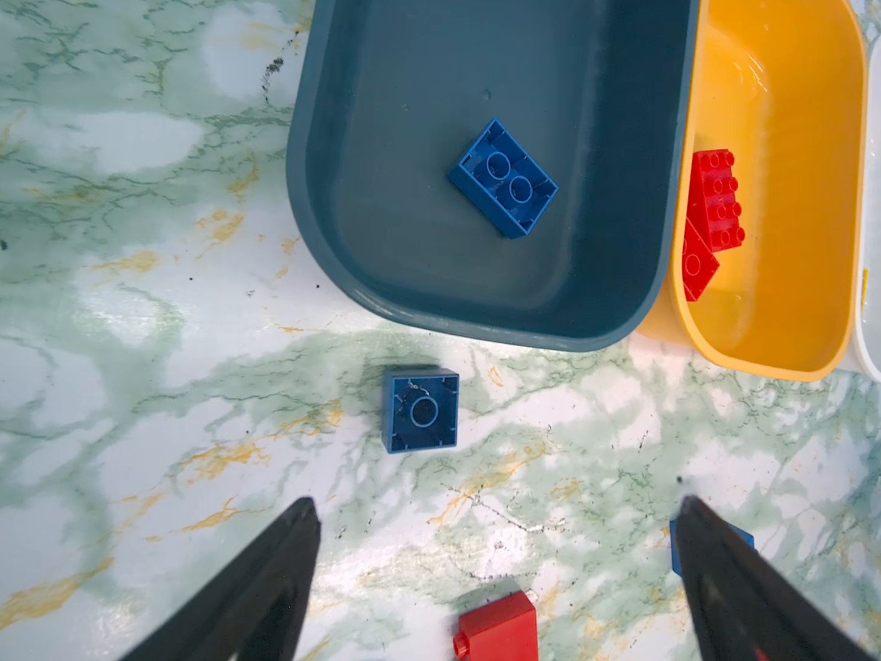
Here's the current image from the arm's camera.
In image space, the end effector points at the red lego located at column 496, row 640 after moving down.
In image space, the end effector points at the blue brick located at column 496, row 175 after moving up.
In the pointing direction, the distance still to close between the jaws and the red lego located at column 496, row 640 is 0.047 meters.
The left/right displacement of the red lego located at column 496, row 640 relative to the tool tip is 0.002 meters to the right.
Only counting the approach direction, the blue brick located at column 496, row 175 is forward of the fingertip plane by 0.151 meters.
